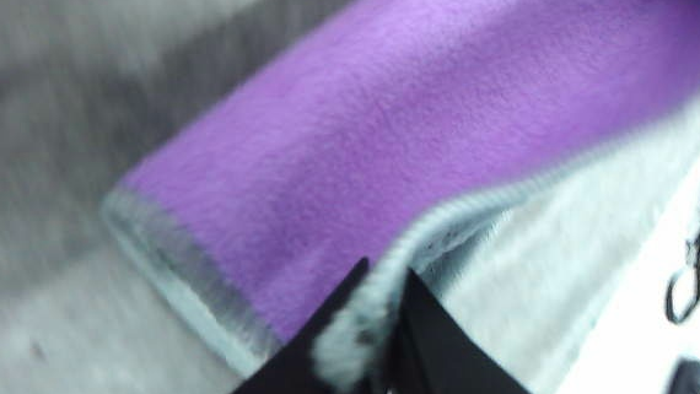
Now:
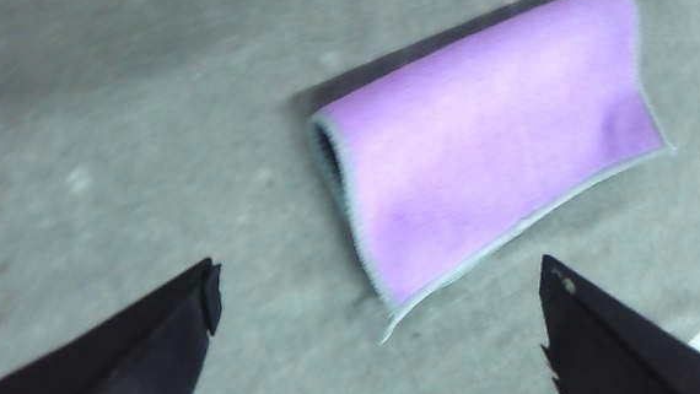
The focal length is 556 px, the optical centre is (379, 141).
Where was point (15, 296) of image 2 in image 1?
out of view
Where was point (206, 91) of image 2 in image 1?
out of view
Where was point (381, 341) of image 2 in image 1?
out of view
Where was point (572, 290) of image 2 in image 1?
on the gripper
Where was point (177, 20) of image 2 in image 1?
out of view
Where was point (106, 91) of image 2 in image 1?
out of view
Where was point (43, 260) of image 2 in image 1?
out of view
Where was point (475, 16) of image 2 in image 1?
out of view
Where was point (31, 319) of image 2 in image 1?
out of view
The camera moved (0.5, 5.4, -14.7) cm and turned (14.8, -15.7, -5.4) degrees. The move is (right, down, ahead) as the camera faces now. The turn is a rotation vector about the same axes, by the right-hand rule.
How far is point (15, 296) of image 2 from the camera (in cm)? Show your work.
In image 1: out of view, so can't triangulate
Depth ≈ 22.3 cm
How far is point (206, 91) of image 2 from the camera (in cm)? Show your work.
In image 1: out of view, so can't triangulate
Depth ≈ 25.7 cm
